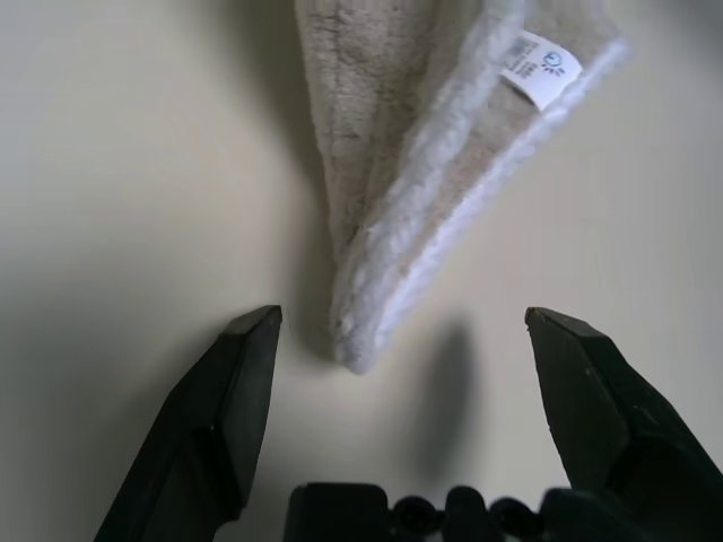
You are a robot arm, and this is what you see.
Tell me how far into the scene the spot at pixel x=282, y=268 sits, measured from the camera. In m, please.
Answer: About 0.133 metres.
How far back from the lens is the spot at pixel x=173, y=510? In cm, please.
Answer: About 6.6 centimetres.
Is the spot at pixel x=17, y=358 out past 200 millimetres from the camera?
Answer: No.
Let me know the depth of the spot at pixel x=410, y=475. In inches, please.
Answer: About 5.0 inches.
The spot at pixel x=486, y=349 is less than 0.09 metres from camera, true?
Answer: No.
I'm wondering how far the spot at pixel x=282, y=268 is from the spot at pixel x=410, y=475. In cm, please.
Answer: About 7.0 centimetres.
